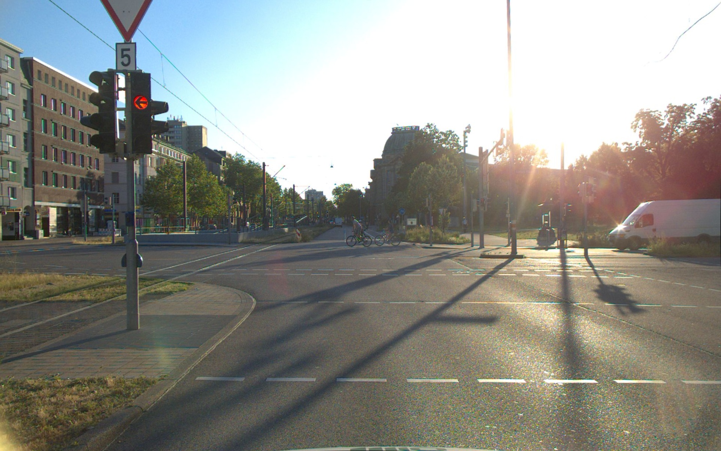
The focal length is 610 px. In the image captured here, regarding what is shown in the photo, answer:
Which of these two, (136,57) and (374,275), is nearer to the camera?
(136,57)

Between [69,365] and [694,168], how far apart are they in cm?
7763

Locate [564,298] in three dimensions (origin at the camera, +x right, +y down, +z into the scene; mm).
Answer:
(4117, 1508, 12595)

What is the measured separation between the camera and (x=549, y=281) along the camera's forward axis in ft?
52.6

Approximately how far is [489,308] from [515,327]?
6.65 ft

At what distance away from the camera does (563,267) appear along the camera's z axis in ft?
68.0

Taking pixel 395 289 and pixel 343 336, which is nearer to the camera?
pixel 343 336

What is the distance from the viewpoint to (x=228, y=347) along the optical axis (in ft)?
24.5

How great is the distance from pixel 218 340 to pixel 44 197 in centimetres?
7764

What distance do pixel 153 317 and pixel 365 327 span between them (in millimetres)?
3434

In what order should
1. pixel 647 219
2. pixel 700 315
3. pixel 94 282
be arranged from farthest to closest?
pixel 647 219 > pixel 94 282 > pixel 700 315

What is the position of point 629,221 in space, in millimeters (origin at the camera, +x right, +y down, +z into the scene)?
(15469, 1, 35708)

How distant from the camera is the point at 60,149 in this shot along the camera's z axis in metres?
79.4

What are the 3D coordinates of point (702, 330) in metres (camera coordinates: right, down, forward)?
(4.96, 1.53, 8.95)

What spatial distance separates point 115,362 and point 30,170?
76.1m

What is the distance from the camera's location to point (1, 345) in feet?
25.3

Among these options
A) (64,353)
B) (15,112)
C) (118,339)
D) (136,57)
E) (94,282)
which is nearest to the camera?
(64,353)

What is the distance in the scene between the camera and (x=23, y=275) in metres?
17.0

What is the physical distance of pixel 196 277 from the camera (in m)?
17.5

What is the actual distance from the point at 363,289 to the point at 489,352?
678cm

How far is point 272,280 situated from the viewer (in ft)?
52.2

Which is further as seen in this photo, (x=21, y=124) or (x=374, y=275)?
(x=21, y=124)

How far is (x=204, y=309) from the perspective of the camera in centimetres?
1086
